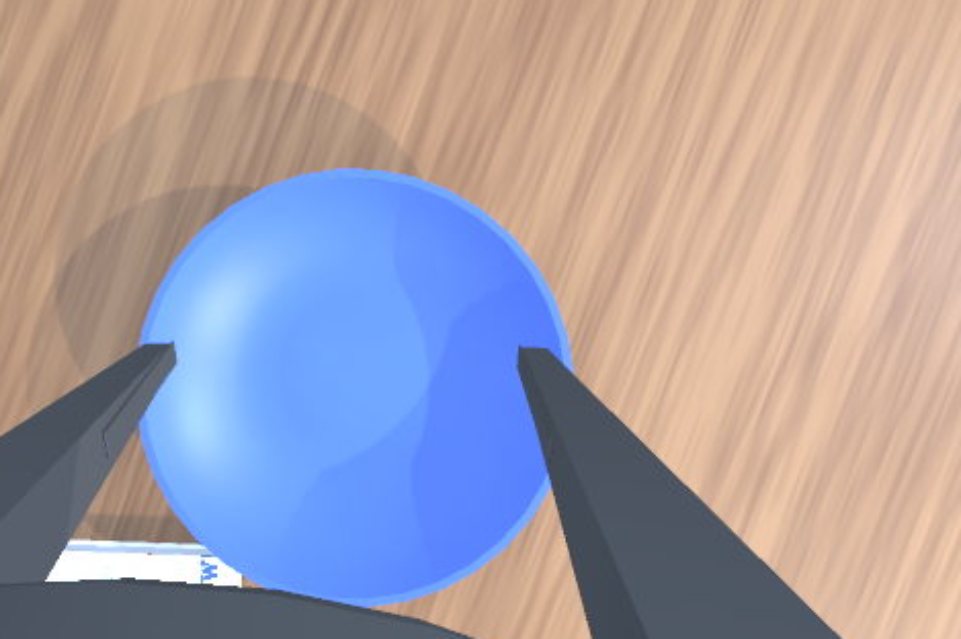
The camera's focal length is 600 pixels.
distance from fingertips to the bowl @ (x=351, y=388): 11.5 cm
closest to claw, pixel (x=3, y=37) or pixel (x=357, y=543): Pixel (x=357, y=543)
